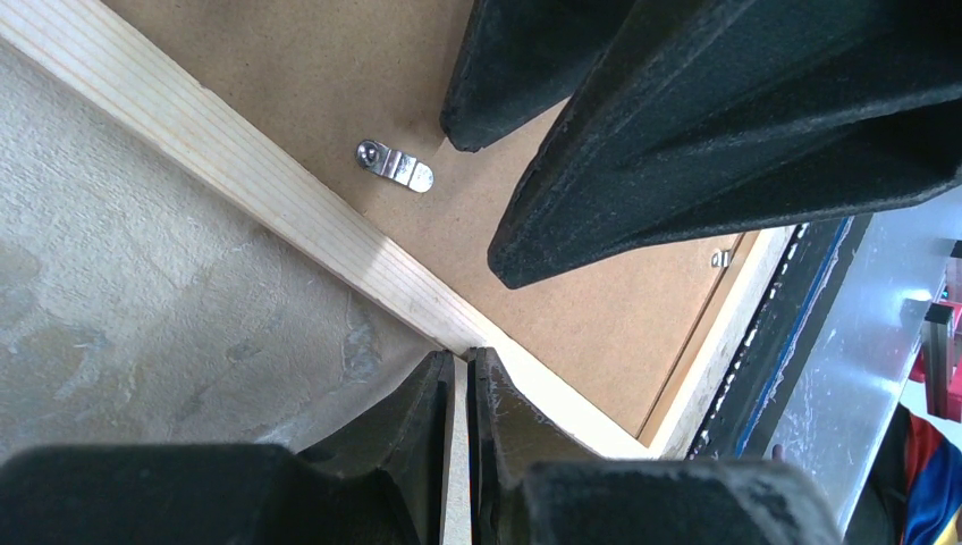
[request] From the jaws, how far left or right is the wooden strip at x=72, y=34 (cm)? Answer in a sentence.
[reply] The lateral offset of the wooden strip at x=72, y=34 from the gripper fingertips is 5.9 centimetres to the left.
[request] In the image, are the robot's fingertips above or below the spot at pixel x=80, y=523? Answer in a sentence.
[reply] In the image, the robot's fingertips are above the spot at pixel x=80, y=523.
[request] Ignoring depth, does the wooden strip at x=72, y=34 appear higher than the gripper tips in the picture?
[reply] Yes.
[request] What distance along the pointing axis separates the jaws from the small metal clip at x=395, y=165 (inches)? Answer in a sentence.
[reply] The small metal clip at x=395, y=165 lies ahead of the gripper tips, along the gripper axis, by 1.0 inches.
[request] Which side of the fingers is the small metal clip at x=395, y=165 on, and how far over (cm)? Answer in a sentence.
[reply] For the fingers to line up with the small metal clip at x=395, y=165, the hand should shift 1.6 centimetres to the left.
